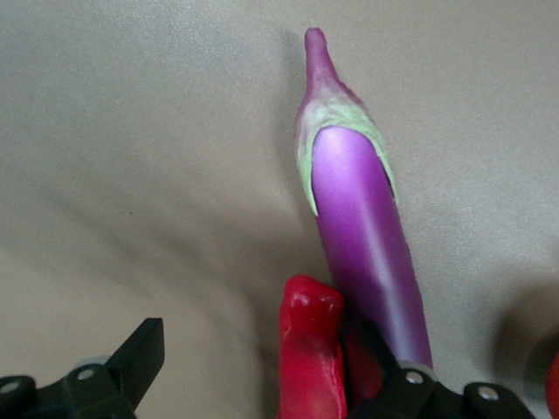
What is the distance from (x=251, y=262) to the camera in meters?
0.18

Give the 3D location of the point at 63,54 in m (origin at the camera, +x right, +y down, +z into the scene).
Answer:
(-0.105, -0.077, 0.162)

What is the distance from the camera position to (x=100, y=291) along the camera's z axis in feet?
0.61

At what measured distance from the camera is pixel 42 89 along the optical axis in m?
0.17

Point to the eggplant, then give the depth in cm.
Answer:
(367, 236), 12.8 cm

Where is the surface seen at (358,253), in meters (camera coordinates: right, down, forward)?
(0.029, 0.015, 0.129)

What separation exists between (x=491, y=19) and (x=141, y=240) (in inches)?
7.81

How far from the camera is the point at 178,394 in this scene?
0.645 ft

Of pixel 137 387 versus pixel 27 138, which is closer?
pixel 137 387

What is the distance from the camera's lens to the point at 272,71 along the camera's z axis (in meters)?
0.16

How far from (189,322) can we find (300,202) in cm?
9.1

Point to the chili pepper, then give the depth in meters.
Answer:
[310,353], 0.134 meters

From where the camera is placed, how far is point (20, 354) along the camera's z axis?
0.20 m

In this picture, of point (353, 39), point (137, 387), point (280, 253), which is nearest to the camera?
point (137, 387)

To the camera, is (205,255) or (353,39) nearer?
(353,39)

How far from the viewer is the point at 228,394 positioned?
195 millimetres

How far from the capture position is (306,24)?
15.4 cm

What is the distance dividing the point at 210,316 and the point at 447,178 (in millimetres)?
143

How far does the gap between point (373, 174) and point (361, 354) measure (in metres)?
0.07
